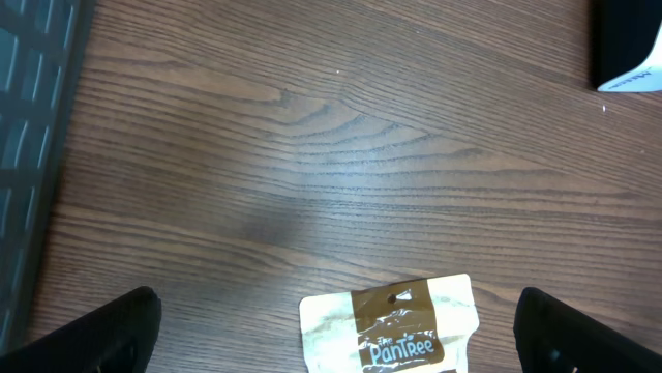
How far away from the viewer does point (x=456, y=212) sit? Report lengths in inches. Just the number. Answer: 12
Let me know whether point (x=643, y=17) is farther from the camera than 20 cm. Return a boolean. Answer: True
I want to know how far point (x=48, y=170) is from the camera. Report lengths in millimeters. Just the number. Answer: 211
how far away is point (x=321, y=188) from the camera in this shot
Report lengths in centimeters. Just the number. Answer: 28
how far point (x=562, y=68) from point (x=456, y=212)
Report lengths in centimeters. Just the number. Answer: 18
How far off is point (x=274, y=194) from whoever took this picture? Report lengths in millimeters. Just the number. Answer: 270
